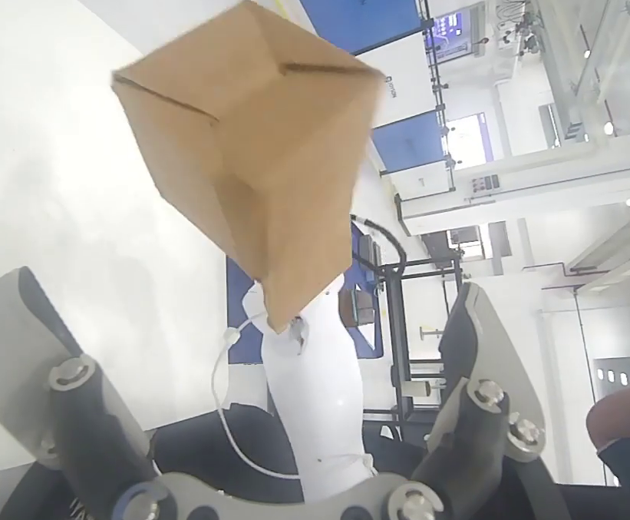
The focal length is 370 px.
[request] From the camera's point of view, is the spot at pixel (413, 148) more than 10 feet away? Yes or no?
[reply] yes
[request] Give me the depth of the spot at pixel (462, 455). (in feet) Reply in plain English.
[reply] Somewhere near 0.2 feet.
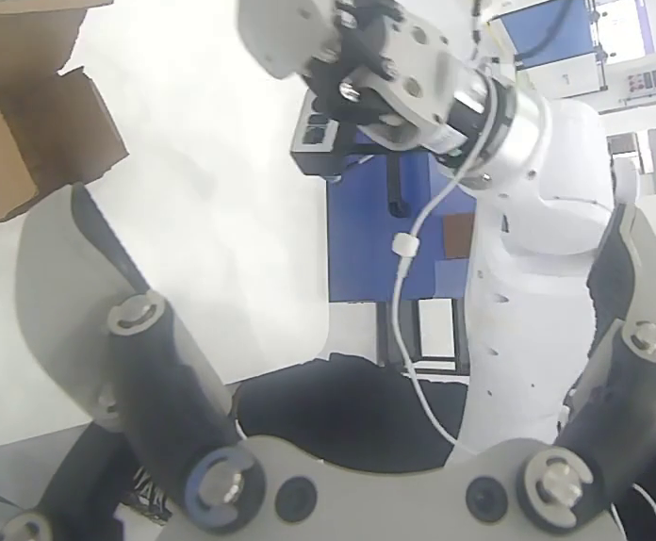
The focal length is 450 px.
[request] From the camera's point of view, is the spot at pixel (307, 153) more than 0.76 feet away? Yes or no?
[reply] yes
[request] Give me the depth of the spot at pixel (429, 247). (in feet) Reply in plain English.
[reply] Somewhere near 2.3 feet.
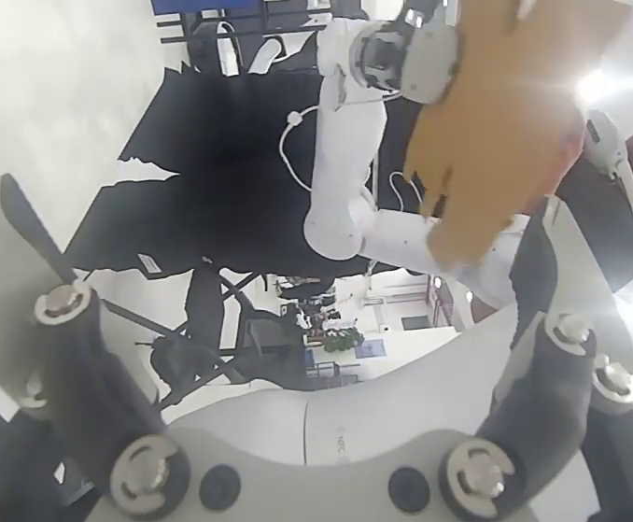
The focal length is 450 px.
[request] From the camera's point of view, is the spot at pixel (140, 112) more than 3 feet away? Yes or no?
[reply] no
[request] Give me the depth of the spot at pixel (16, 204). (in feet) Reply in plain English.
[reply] Somewhere near 0.3 feet.
